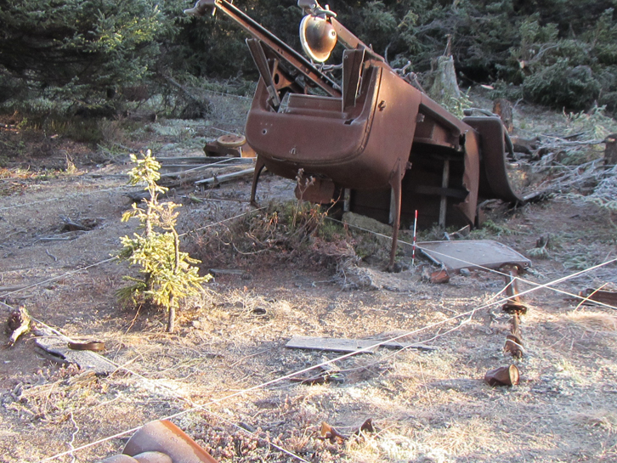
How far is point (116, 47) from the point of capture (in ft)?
45.1

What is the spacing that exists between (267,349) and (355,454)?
157 centimetres

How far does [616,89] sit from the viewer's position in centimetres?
1725

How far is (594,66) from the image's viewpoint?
57.9 ft

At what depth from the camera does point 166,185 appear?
9831mm

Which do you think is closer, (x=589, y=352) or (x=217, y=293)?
(x=589, y=352)

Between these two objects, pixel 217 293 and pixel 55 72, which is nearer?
pixel 217 293

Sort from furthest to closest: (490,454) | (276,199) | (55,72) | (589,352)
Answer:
(55,72), (276,199), (589,352), (490,454)

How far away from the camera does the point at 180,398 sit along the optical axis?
12.7 ft

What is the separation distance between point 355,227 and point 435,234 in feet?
3.04

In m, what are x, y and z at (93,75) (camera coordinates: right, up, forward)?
(-4.11, 2.99, 13.97)

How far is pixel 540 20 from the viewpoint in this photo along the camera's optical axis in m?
19.2

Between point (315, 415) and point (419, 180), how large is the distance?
456 cm

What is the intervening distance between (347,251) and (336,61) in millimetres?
5941

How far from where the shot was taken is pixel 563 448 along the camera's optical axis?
10.5 feet

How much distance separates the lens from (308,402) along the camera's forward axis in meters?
3.76

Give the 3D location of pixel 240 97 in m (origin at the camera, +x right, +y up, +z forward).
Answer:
(-1.77, 3.49, 18.91)

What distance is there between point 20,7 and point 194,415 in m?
11.4

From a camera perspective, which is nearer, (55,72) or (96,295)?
(96,295)

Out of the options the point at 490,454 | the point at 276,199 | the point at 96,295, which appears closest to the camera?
the point at 490,454

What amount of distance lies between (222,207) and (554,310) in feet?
13.4

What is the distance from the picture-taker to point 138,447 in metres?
2.88

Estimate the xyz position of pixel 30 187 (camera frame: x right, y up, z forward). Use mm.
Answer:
(-3805, 603, 10021)
